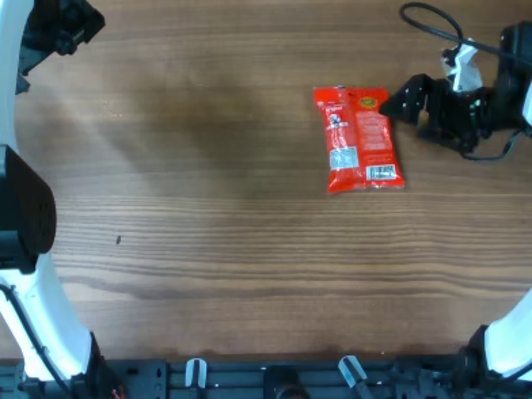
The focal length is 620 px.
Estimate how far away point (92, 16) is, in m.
0.755
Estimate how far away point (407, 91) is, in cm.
84.7
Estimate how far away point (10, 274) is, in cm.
54.3
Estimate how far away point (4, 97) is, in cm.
50.9
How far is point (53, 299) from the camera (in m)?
0.610
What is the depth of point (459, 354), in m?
0.729
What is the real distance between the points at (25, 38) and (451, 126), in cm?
54.1
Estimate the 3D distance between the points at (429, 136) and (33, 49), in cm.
56.8
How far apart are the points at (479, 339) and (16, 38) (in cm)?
58.5
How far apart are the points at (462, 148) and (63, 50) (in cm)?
55.0
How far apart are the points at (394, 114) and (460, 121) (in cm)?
8.8
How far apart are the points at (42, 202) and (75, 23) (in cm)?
28.0
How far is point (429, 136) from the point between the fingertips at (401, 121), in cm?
5.2
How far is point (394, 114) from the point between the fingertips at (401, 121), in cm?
6.7
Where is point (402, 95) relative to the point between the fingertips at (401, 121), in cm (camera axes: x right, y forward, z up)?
-1.3, -6.1, 3.2
